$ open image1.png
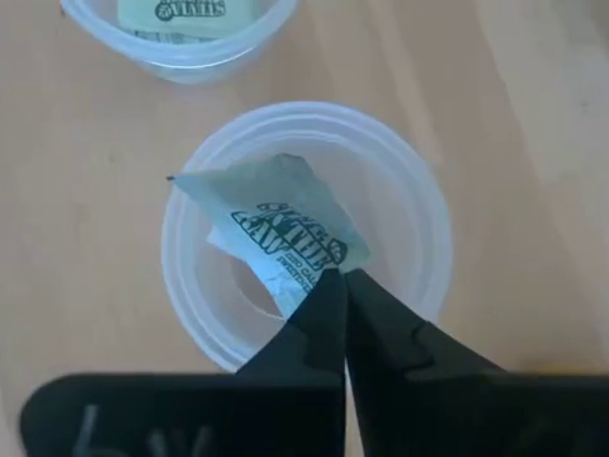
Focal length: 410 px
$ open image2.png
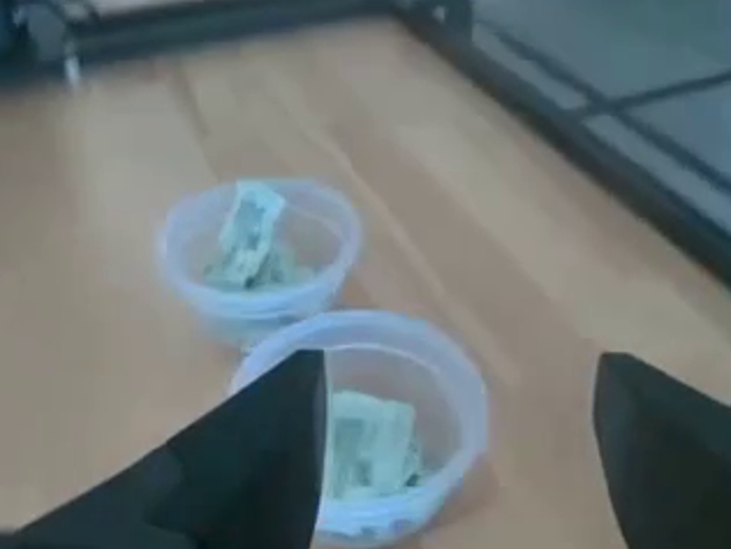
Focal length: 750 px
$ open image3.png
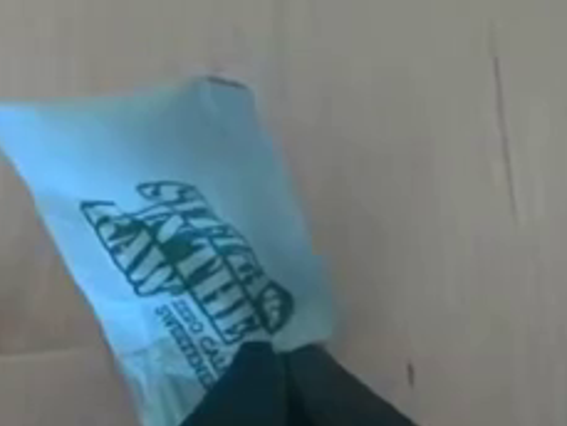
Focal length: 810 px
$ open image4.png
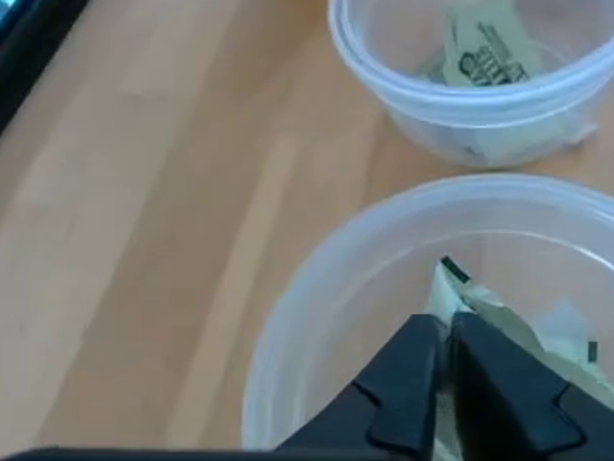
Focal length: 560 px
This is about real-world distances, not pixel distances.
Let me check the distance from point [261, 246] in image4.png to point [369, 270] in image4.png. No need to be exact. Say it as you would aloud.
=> Three inches.
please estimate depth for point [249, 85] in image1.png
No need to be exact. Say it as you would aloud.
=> Eight inches.
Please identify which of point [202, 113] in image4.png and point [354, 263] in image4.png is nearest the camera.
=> Point [354, 263] in image4.png.
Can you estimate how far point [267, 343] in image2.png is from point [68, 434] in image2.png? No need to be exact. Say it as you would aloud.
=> Four inches.
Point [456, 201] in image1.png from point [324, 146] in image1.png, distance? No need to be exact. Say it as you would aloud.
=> Three inches.
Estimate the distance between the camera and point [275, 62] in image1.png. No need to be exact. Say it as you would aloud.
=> Eight inches.
